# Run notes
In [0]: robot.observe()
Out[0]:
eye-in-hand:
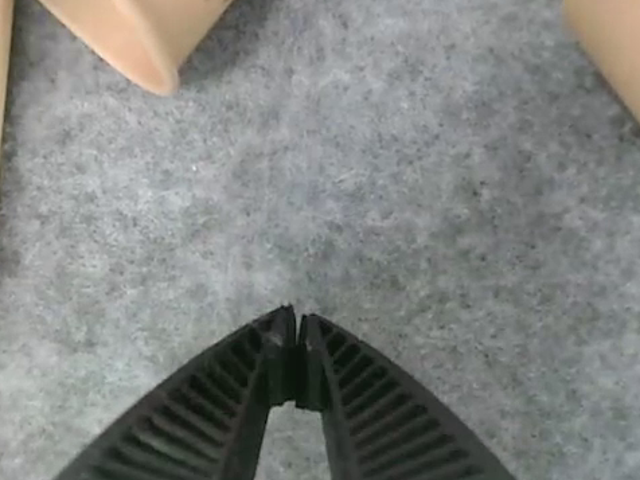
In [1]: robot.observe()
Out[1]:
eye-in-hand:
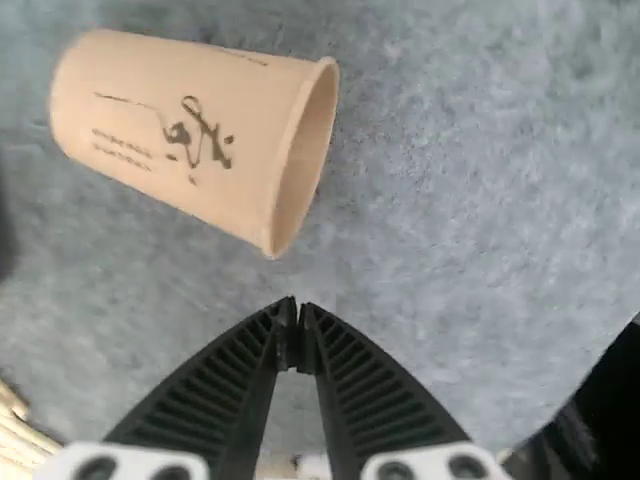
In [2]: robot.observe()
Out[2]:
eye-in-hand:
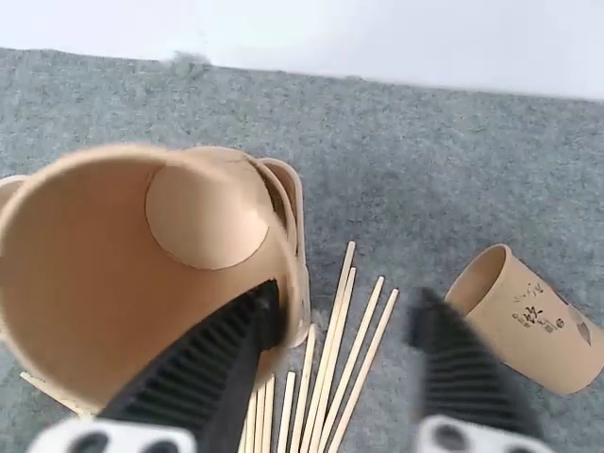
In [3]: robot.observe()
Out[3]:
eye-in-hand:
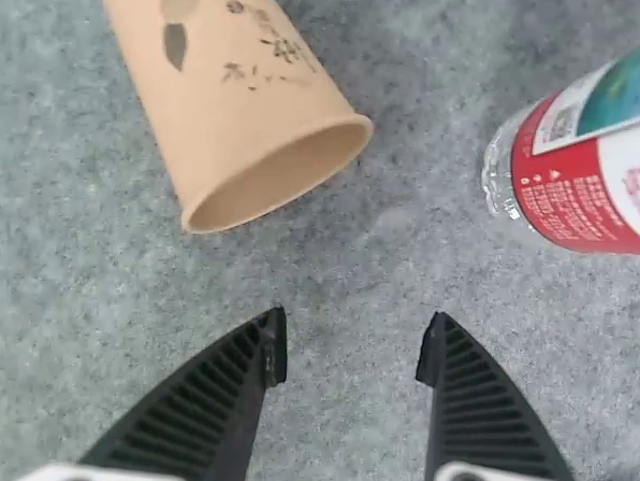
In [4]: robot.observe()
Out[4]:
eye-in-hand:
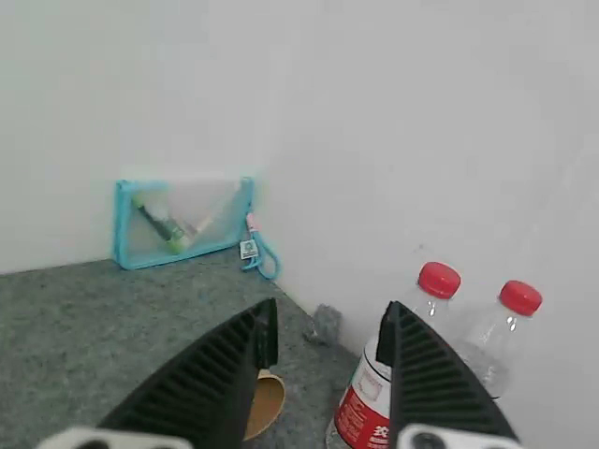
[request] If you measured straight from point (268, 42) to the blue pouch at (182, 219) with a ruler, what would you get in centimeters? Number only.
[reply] 27.4
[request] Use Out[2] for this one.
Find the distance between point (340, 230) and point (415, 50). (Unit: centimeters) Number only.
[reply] 19.6
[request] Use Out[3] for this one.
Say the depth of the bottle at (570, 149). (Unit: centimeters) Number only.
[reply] 14.7
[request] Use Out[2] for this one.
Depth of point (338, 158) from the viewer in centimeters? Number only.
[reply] 38.7
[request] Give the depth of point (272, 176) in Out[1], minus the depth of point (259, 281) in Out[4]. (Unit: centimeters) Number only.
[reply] -49.0
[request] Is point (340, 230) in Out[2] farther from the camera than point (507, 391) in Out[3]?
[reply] Yes.
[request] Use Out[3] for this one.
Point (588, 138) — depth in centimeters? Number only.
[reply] 13.9
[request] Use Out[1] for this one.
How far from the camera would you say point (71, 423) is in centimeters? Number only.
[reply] 23.8
